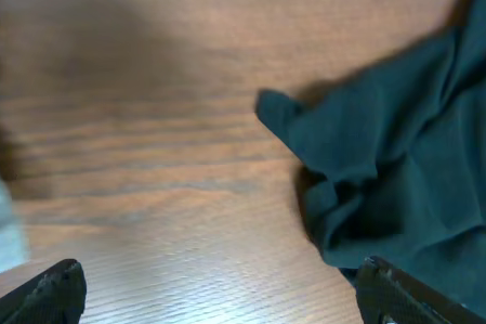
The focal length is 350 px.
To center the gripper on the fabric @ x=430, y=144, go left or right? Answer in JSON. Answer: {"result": "right"}
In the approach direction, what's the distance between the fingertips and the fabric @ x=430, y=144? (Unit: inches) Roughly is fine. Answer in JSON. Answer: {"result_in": 7}
